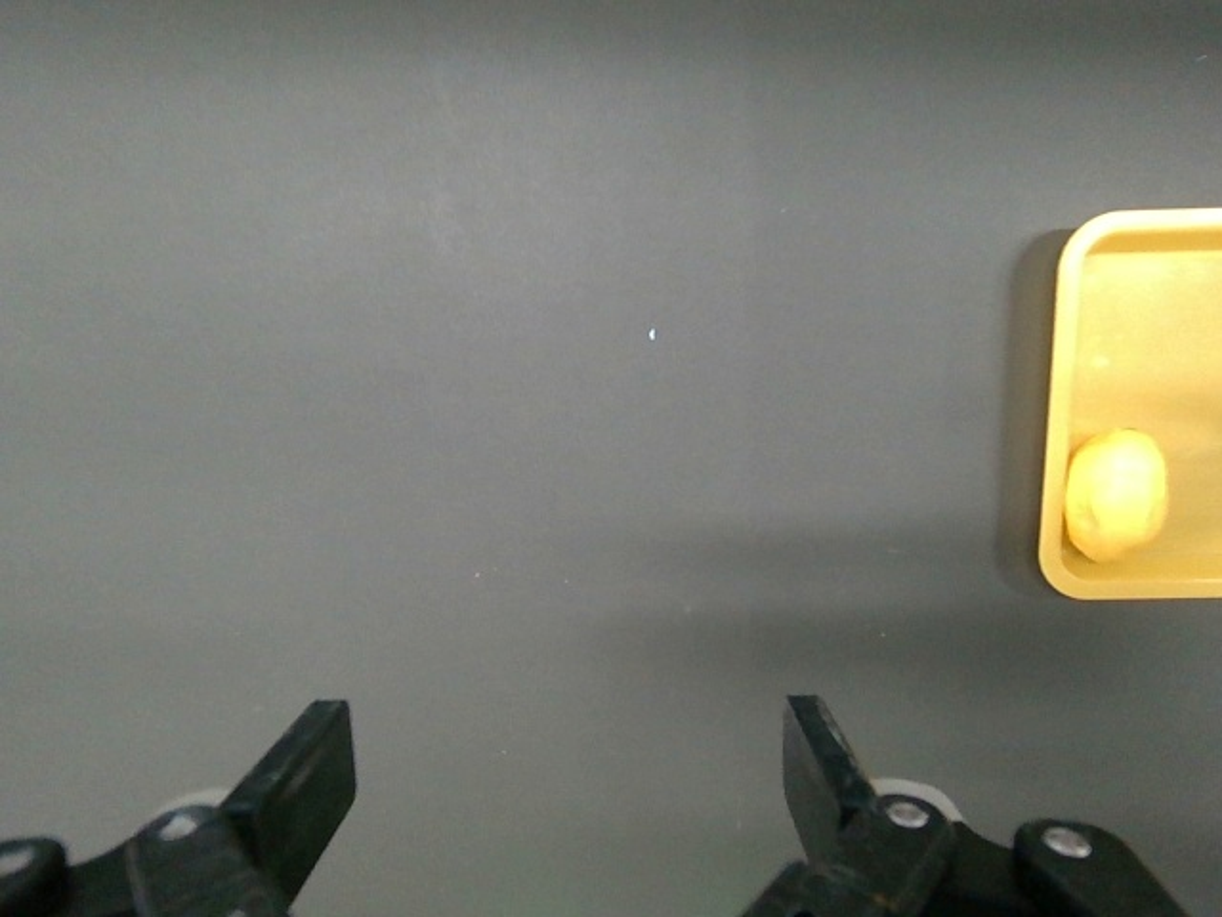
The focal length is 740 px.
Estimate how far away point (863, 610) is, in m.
0.547
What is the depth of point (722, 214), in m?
0.508
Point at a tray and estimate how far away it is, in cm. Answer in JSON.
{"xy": [1148, 306], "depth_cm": 50.7}
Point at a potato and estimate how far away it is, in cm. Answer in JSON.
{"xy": [1116, 493], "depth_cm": 47.9}
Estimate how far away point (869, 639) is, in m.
0.550
